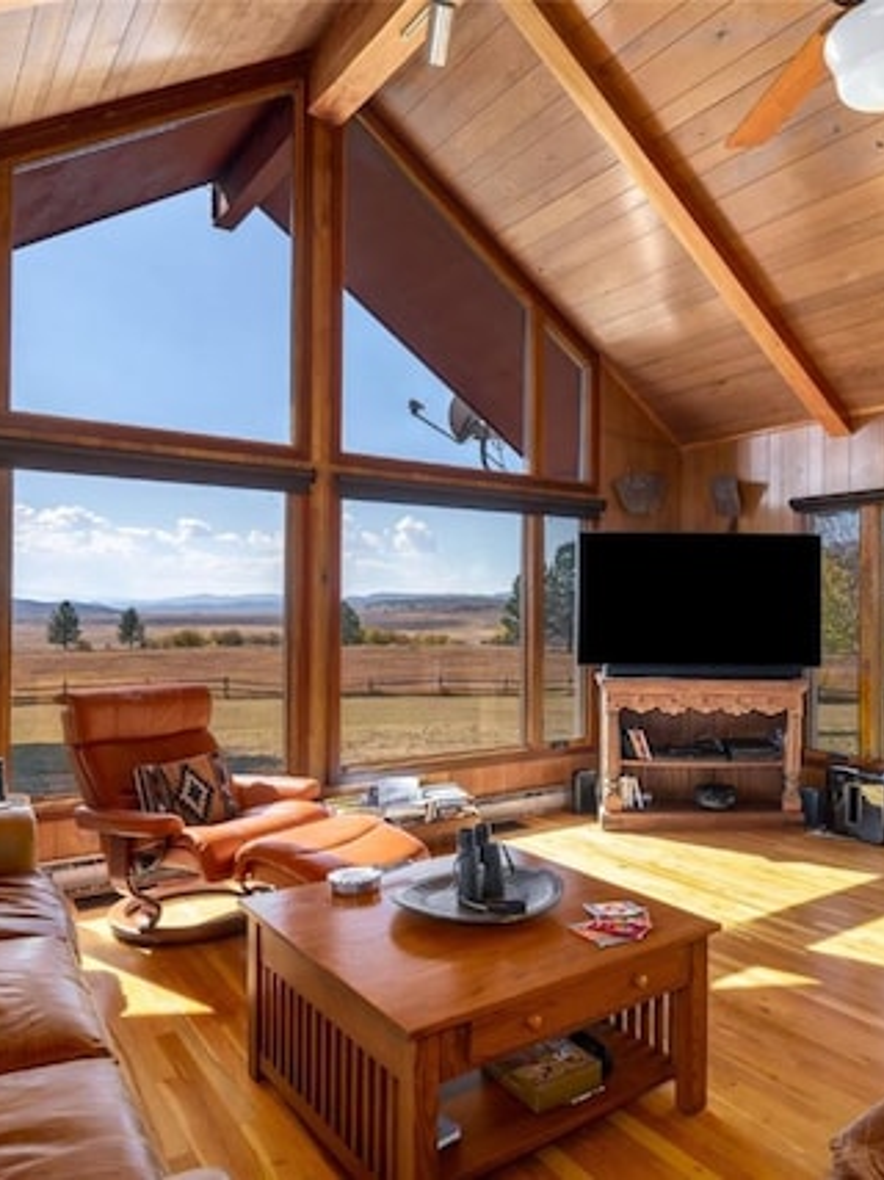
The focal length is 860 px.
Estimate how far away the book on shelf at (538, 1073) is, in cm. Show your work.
Opposite edges: (496, 1084), (596, 1043)
Real size ~ 26.9 cm
Size in pixels = sqrt((596 - 496)**2 + (1084 - 1043)**2) = 108 px
Distance from the camera = focal length * real size / size in pixels = 860 * 26.9 / 108 = 214.2 cm
